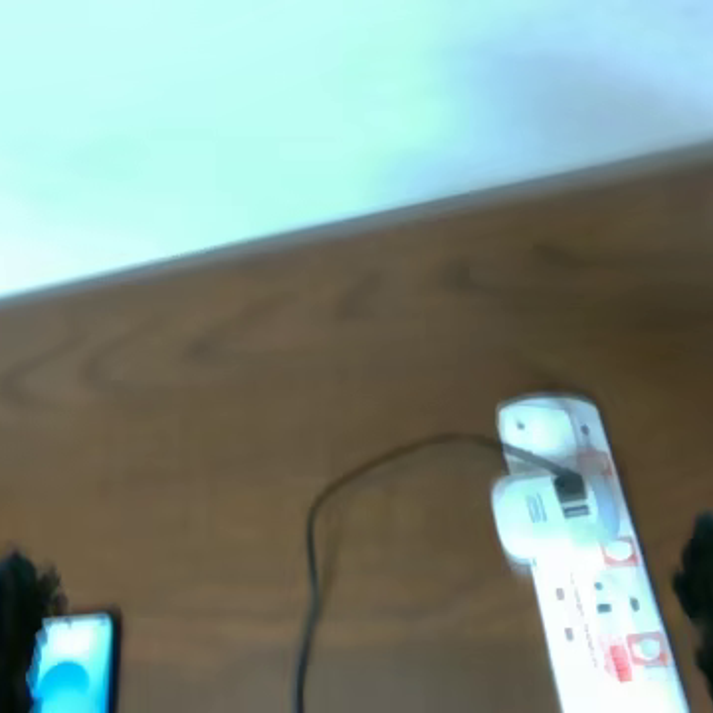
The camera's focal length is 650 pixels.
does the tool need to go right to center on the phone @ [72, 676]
No.
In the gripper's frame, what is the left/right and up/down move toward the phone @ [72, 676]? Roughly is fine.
19 cm left / 32 cm down.
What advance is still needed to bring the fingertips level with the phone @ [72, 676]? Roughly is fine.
24 cm.
